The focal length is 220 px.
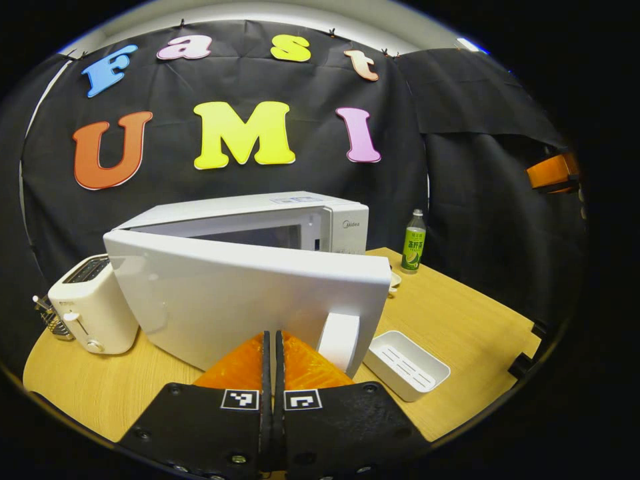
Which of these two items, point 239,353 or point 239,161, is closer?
point 239,353

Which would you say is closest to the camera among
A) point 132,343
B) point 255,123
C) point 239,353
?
point 239,353

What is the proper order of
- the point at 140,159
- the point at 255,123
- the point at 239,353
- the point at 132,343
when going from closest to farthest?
1. the point at 239,353
2. the point at 132,343
3. the point at 140,159
4. the point at 255,123

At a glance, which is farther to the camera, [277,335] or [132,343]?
[132,343]

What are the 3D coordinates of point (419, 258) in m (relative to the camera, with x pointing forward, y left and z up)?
(0.571, -0.293, -0.058)

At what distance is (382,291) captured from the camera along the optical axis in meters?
0.121

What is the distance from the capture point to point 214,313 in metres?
0.152

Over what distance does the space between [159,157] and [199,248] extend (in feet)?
1.962

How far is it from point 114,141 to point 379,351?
924 mm

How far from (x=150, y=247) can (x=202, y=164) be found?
1.808ft

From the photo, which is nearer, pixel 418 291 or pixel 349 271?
pixel 349 271

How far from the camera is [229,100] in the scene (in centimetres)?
54.2

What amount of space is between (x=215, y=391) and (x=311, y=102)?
0.931 metres

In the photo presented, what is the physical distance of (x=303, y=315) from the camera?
0.135 metres

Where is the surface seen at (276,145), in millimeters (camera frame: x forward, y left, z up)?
(671, 139, 382)

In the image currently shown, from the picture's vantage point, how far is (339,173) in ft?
2.608

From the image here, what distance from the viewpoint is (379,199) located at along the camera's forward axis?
0.881m

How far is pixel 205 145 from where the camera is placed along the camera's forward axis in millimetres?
548

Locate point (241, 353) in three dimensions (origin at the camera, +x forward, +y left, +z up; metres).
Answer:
(0.102, 0.043, -0.076)

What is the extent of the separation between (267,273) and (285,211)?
0.191 m

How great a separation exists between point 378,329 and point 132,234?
0.428 metres

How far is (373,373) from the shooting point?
0.856 feet

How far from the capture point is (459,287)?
1.667 feet
